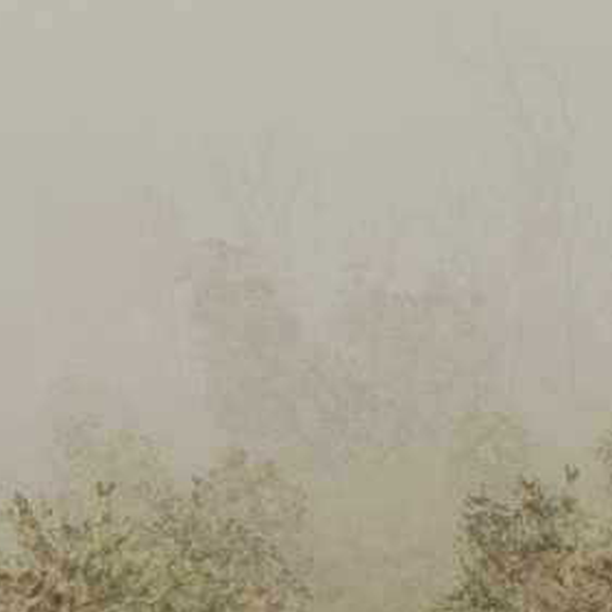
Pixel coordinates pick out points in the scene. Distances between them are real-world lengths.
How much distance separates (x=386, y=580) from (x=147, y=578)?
621 cm

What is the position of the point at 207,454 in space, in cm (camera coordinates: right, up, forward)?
(-305, -435, 2118)

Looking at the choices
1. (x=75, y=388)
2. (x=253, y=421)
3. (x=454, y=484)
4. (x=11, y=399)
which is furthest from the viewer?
(x=11, y=399)

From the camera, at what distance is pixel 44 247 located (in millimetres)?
34443

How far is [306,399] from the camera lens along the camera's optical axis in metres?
17.7

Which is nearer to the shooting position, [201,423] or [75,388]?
[75,388]

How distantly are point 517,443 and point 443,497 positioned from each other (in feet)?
7.13

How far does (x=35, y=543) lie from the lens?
235 inches

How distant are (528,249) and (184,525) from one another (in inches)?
765

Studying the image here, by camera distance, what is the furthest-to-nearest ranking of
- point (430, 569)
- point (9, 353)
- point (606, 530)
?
point (9, 353), point (430, 569), point (606, 530)

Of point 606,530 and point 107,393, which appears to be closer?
point 606,530

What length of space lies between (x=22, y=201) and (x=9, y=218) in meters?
1.86

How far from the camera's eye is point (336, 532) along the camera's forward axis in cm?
1362

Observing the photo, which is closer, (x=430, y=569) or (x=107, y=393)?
(x=430, y=569)

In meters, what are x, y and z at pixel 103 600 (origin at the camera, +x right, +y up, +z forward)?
(-1.57, -2.20, 5.40)

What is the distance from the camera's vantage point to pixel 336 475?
1777 centimetres

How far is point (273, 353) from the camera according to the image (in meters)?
20.2

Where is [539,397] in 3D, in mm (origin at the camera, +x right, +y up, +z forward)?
(8993, -3458, 28982)

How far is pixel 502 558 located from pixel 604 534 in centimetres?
84

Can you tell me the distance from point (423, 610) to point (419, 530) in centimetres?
697

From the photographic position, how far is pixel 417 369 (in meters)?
21.8
